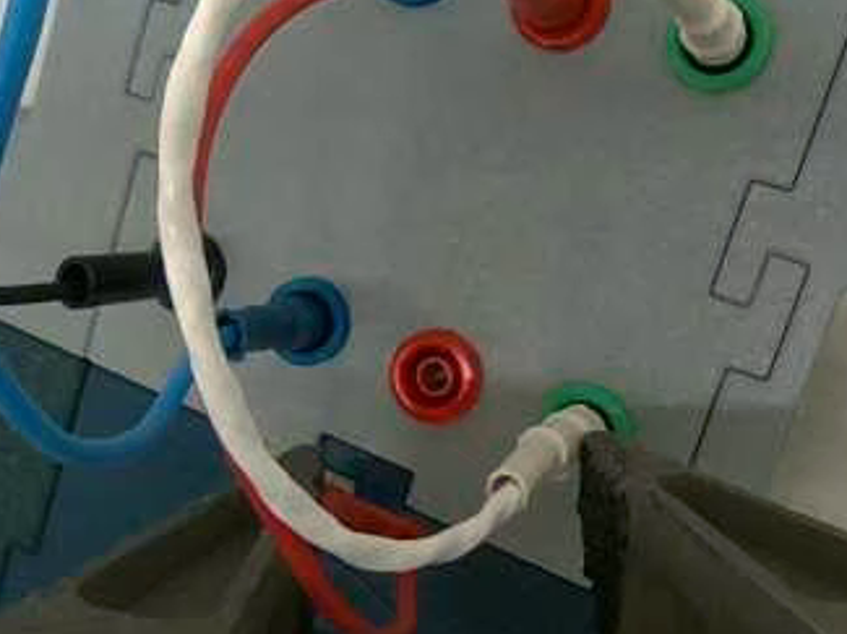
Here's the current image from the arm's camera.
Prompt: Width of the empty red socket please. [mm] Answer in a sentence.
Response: I'd estimate 14 mm.

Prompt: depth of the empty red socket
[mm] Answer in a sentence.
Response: I'd estimate 164 mm.

